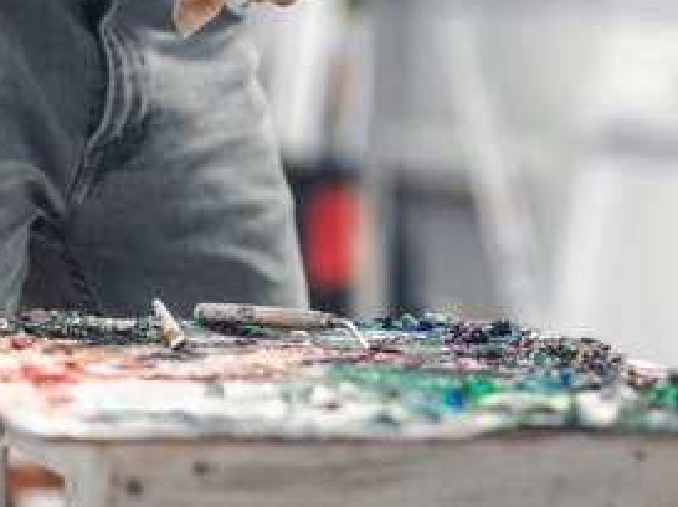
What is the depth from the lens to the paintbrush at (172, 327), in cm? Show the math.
Opposite edges: (155, 298), (180, 349)
Physical span parallel to the image plane ≈ 4.1 cm
Span in pixels = √((180 − 155)² + (349 − 298)²) = 57 px
Focal length ≈ 3600 px
Distance = focal length × physical span / span in pixels = 3600 × 4.1 / 57 = 258.9 cm
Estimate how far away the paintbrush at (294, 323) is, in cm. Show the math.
Opposite edges: (193, 312), (369, 338)
Physical span parallel to the image plane ≈ 13.2 cm
Span in pixels = √((369 − 193)² + (338 − 312)²) = 178 px
Distance = focal length × physical span / span in pixels = 3600 × 13.2 / 178 = 267.0 cm
